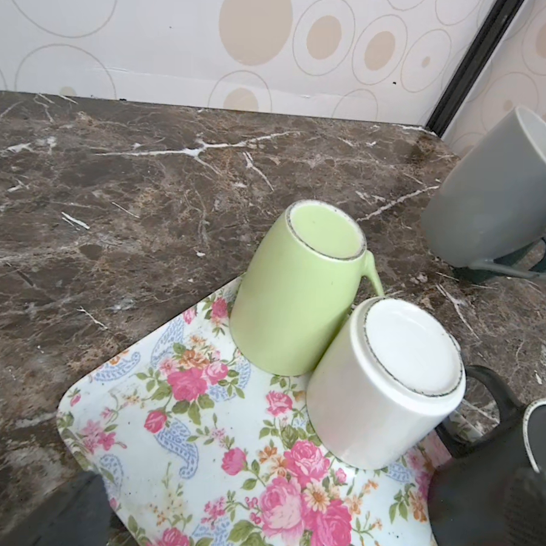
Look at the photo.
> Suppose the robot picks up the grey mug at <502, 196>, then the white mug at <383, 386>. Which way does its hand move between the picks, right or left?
left
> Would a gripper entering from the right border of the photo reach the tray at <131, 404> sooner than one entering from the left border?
no
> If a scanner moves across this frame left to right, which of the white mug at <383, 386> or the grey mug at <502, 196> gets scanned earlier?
the white mug
